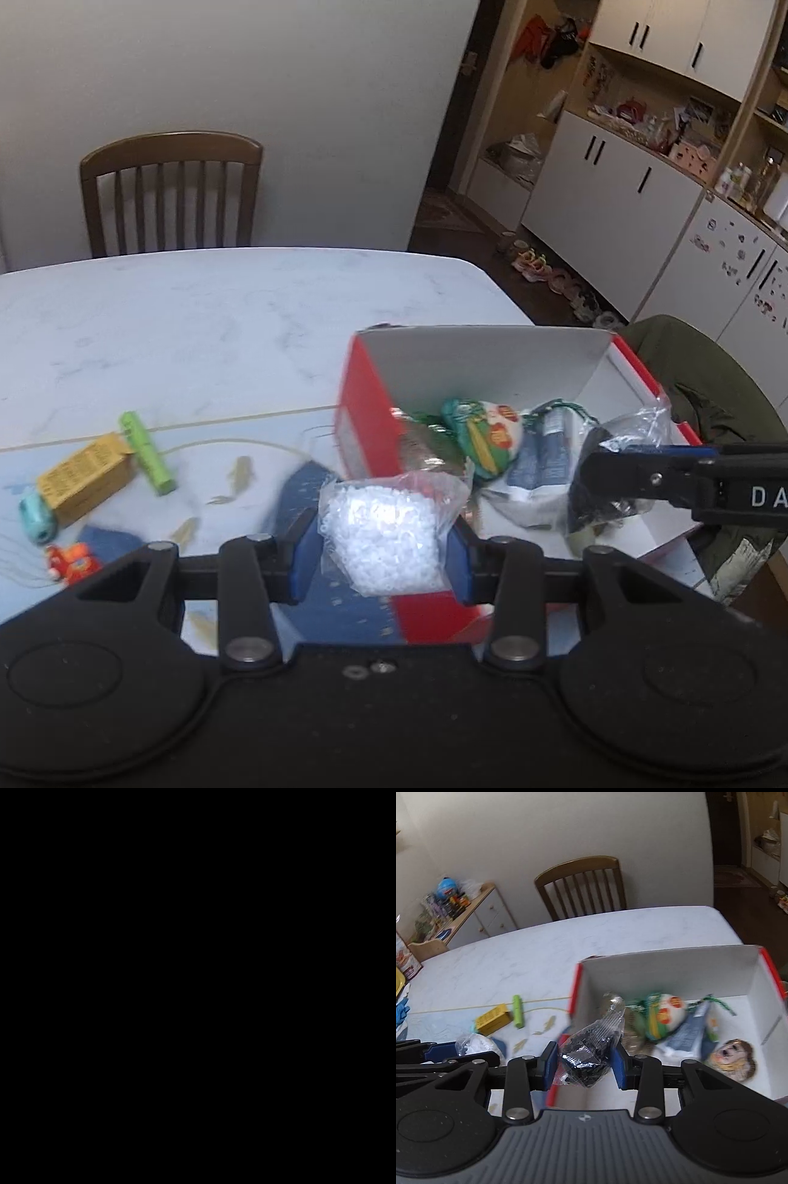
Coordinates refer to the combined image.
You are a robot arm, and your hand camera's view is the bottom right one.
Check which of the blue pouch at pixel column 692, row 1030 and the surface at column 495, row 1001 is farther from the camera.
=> It's the surface at column 495, row 1001.
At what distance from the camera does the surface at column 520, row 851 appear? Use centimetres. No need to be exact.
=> That's 105 centimetres.
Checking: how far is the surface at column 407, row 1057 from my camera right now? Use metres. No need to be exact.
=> It's roughly 0.16 metres from the lens.
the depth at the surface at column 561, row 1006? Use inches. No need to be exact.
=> The depth is 17 inches.
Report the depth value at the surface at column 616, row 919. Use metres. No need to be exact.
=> Maybe 0.58 metres.
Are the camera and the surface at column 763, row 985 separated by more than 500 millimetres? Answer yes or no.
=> No
